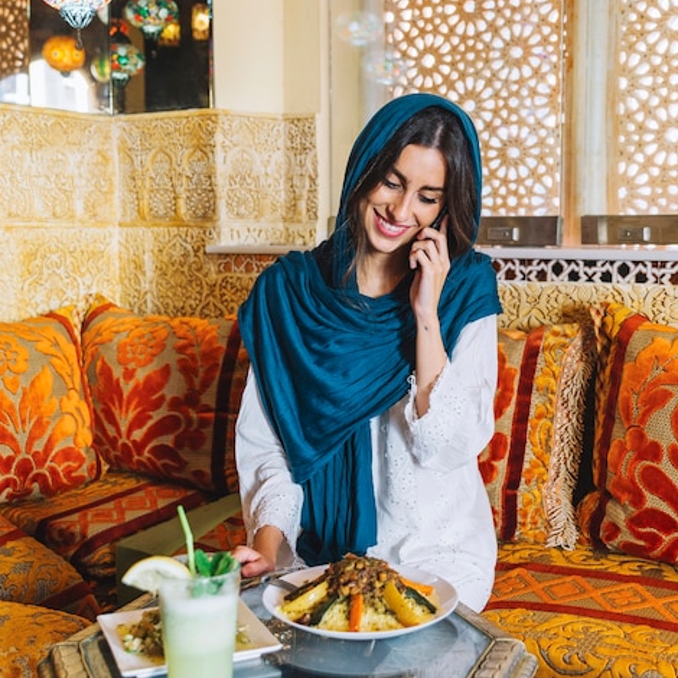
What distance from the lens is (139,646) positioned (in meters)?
1.08

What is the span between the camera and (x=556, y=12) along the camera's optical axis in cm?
259

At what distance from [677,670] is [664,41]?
68.2 inches

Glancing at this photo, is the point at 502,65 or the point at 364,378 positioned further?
the point at 502,65

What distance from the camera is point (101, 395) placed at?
256 cm

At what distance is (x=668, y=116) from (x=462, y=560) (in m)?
1.49

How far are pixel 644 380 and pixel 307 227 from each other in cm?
134

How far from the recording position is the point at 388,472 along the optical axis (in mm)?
1656

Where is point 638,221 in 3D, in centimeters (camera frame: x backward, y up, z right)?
(-247, 33, 84)

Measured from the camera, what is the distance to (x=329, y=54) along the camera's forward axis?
115 inches

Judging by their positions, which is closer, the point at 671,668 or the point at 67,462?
the point at 671,668

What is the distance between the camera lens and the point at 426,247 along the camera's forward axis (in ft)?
5.33

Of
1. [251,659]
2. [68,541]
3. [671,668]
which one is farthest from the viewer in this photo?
[68,541]

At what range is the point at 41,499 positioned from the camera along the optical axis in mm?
2394

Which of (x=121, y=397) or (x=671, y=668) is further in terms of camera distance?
(x=121, y=397)

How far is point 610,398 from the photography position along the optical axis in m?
2.04

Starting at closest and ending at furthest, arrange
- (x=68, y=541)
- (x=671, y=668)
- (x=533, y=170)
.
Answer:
1. (x=671, y=668)
2. (x=68, y=541)
3. (x=533, y=170)

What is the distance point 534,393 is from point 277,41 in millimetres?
1564

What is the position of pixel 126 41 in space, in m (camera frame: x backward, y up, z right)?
(-2.98, 0.99, -0.71)

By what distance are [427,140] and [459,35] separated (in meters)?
1.29

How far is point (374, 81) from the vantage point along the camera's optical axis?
2915mm

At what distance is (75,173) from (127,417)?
2.98 ft

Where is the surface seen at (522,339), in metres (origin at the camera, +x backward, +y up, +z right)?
(-2.18, 0.00, 0.45)
